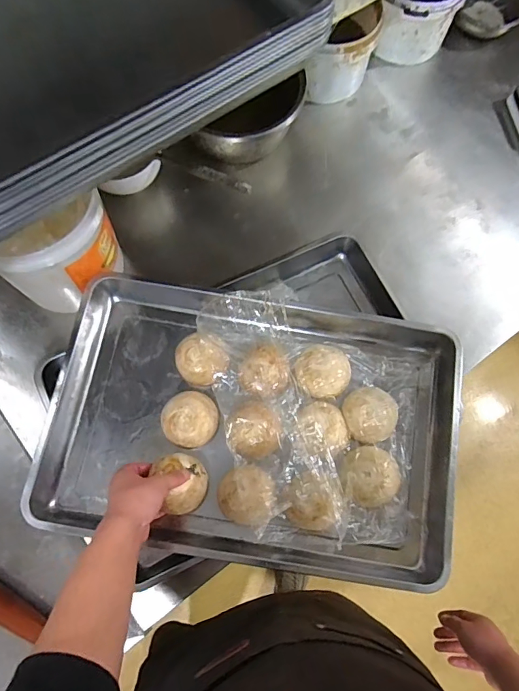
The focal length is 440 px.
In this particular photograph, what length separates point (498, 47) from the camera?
1009mm

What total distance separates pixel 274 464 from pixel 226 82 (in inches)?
18.80

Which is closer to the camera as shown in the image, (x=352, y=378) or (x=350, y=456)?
(x=350, y=456)

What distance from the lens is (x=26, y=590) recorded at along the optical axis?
647 mm

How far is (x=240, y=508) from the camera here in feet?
1.974

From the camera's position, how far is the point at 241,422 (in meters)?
0.647

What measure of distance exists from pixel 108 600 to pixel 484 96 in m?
1.134

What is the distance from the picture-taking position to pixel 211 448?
2.226 ft

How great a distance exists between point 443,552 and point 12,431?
27.97 inches

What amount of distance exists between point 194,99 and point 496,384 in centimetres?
156.6

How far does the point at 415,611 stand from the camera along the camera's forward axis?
141.2 centimetres

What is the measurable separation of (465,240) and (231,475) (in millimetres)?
645

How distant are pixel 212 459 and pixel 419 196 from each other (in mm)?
657

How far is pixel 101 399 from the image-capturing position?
708 millimetres

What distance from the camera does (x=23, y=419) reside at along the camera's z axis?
0.769m

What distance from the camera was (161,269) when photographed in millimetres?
923

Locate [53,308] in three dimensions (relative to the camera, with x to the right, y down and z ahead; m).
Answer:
(-0.378, -0.062, 0.841)

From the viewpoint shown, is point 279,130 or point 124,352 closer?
point 124,352

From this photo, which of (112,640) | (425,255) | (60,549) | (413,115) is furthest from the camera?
(413,115)

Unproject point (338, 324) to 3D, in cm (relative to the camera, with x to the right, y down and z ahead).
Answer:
(13.5, -3.1, 75.4)

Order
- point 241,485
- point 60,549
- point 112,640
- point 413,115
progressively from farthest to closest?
1. point 413,115
2. point 60,549
3. point 241,485
4. point 112,640

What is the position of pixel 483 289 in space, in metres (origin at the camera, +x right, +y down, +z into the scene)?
(0.429, -0.102, 0.846)

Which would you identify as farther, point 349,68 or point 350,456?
point 349,68
